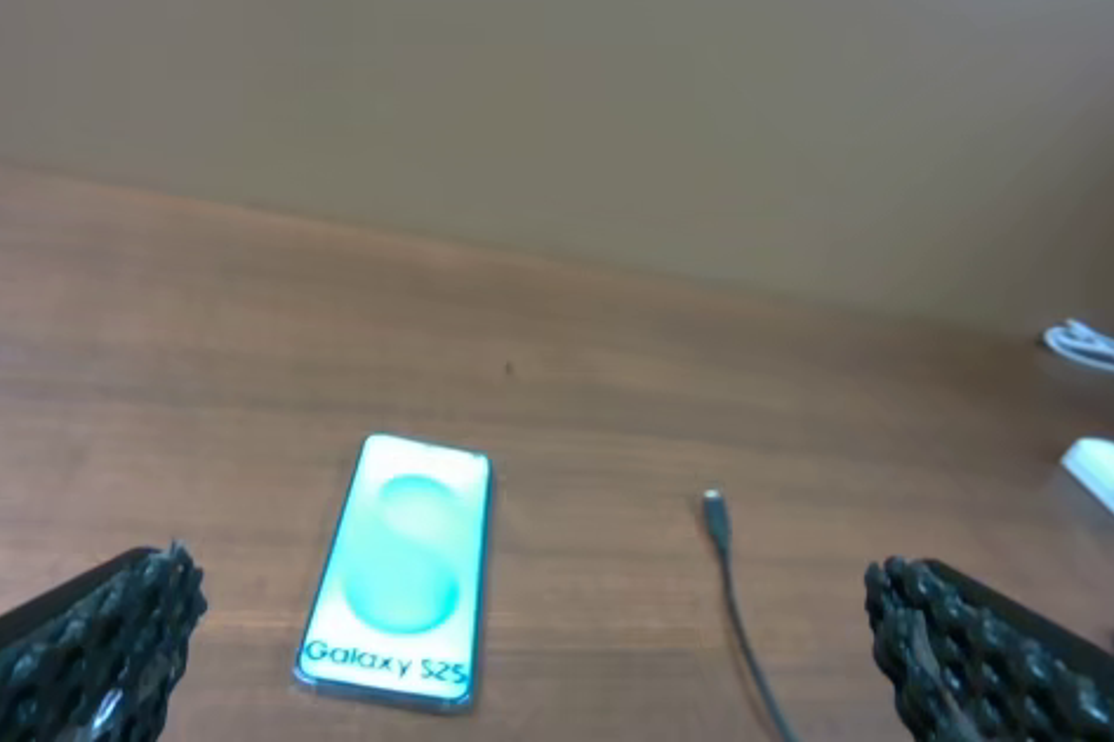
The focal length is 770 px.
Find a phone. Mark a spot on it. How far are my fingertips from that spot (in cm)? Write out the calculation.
Where the fingertips would meet: at (538, 590), depth ~ 9.5 cm
Phone: at (389, 648), depth ~ 30.4 cm
Forward = object depth - fingertip depth = 30.4 - 9.5 = 20.9 cm
Right of the fingertips ~ -6.2 cm
Down from the fingertips ~ 9.8 cm
Straight-line distance = sqrt(forward**2 + right**2 + down**2) = sqrt(20.9**2 + (-6.2)**2 + 9.8**2) = 23.9 cm
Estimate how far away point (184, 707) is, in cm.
27.1
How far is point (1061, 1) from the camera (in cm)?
63.0
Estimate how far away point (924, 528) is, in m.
0.488
